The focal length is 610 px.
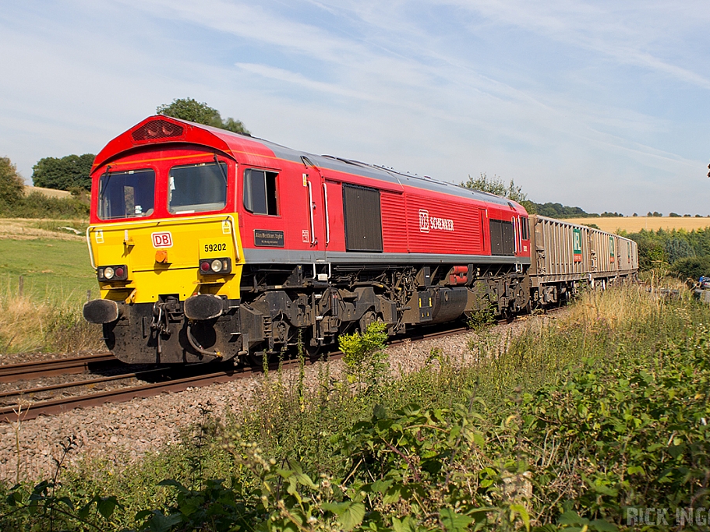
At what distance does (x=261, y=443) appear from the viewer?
16.8ft

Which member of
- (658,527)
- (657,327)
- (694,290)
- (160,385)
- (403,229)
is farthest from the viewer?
(694,290)

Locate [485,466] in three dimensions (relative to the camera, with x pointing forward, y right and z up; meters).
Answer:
(3.50, 0.75, -1.15)

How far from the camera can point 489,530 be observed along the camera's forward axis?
117 inches

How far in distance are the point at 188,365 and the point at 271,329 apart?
240 centimetres

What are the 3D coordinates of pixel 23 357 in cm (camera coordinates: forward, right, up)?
(1174, -634, -176)

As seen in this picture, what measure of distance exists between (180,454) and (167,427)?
1.38 m

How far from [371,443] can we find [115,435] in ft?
12.7

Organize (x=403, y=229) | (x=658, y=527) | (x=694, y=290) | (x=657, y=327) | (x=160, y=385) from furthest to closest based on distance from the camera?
(x=694, y=290) → (x=403, y=229) → (x=657, y=327) → (x=160, y=385) → (x=658, y=527)

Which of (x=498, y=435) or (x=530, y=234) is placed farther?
(x=530, y=234)

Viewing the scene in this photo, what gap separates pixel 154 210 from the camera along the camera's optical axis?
31.6ft

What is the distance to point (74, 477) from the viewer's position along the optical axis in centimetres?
495

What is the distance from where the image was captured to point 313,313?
35.3 feet

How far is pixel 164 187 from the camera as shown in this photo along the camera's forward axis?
960cm

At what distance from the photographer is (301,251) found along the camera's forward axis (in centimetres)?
1031

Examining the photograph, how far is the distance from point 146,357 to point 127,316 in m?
0.72

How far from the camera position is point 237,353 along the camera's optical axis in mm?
9226

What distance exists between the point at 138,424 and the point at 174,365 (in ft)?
14.3

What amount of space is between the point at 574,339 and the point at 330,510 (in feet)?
26.4

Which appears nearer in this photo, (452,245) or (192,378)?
(192,378)

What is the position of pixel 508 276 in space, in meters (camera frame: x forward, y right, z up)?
(19.07, 4.81, -0.32)

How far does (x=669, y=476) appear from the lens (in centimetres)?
320

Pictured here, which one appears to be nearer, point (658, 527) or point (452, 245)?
point (658, 527)
